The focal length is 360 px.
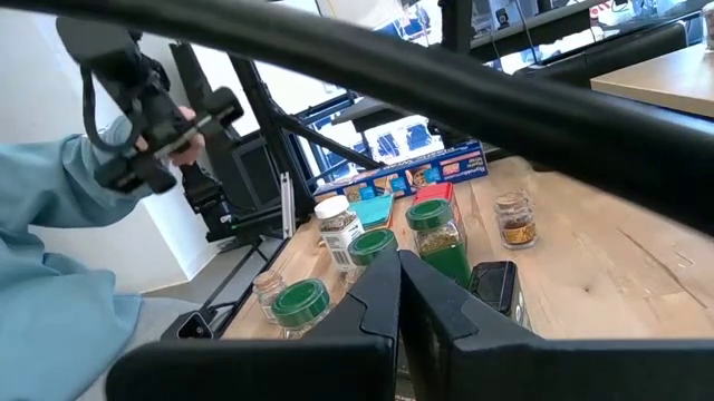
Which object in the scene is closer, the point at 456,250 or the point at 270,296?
the point at 456,250

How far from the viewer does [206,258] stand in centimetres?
260.2

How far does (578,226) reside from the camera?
1.387 ft

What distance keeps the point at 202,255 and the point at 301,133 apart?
2.132 m

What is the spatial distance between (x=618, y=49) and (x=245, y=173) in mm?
2622

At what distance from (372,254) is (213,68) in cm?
255.5

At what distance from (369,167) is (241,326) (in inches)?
16.71

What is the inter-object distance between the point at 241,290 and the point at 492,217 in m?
0.409

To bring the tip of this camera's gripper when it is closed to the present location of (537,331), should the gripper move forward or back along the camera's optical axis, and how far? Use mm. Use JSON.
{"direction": "forward", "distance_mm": 198}

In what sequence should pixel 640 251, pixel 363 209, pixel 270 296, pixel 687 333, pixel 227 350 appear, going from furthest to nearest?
pixel 363 209
pixel 270 296
pixel 640 251
pixel 687 333
pixel 227 350

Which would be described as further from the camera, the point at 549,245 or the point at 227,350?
the point at 549,245

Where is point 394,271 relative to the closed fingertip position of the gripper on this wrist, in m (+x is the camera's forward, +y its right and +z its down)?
(-0.021, -0.003, -0.002)

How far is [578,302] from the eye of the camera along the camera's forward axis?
0.319 m

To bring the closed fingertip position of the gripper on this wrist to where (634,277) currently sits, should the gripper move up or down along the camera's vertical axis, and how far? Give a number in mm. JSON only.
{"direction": "down", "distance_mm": 49}

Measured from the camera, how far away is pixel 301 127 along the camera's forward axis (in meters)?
0.771

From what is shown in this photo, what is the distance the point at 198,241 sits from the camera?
2.561 m

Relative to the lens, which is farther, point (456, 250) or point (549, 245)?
point (549, 245)

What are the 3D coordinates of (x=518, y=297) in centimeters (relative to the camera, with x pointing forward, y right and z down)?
(25.1, 10.7, 6.6)

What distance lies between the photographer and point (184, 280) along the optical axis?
237.7 centimetres

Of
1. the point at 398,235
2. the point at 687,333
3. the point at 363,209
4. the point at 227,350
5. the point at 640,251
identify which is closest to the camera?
the point at 227,350

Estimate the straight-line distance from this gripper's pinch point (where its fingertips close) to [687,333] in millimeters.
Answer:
278

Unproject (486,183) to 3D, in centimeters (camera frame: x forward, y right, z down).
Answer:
(63.1, 21.3, -3.4)

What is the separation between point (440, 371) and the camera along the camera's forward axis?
0.216ft

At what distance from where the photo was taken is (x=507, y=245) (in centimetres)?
43.2

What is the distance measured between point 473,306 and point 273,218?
82.9 centimetres

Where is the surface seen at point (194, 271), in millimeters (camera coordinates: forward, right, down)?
(2453, -1151, 467)

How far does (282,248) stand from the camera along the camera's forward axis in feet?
2.293
